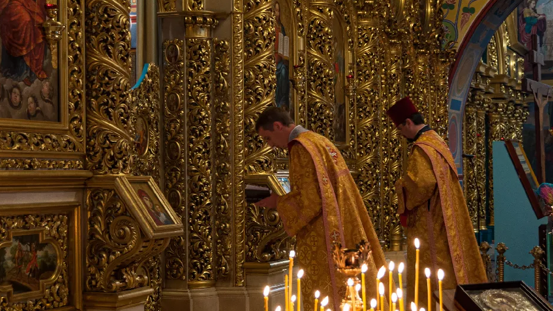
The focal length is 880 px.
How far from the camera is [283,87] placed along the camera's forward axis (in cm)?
853

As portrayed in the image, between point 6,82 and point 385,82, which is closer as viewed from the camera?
point 6,82

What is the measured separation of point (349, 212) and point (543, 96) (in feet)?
50.5

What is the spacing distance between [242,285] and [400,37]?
552 centimetres

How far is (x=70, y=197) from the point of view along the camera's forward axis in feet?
16.9

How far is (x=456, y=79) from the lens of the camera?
15.2 m

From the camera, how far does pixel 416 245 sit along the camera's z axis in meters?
3.52

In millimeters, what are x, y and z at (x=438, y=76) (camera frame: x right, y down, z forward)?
(2529, -1243, 13753)

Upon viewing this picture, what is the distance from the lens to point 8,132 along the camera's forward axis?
15.4ft

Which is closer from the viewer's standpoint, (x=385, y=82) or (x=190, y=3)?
(x=190, y=3)

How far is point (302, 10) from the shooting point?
9.03 metres

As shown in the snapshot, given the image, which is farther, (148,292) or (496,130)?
(496,130)

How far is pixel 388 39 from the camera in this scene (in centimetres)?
1171

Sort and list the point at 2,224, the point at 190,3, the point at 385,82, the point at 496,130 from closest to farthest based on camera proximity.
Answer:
the point at 2,224
the point at 190,3
the point at 385,82
the point at 496,130

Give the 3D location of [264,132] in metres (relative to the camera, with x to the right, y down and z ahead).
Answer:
(-0.07, -0.13, 5.21)

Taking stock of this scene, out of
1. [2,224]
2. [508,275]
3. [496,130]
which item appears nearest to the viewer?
[2,224]

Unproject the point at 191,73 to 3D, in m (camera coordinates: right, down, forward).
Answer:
(-0.71, -0.69, 7.42)

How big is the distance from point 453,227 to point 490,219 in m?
13.7

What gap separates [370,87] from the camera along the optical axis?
10814 millimetres

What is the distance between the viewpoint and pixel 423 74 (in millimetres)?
13070

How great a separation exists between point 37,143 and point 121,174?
0.64m

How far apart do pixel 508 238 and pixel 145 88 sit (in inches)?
334

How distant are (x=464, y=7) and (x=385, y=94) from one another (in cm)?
378
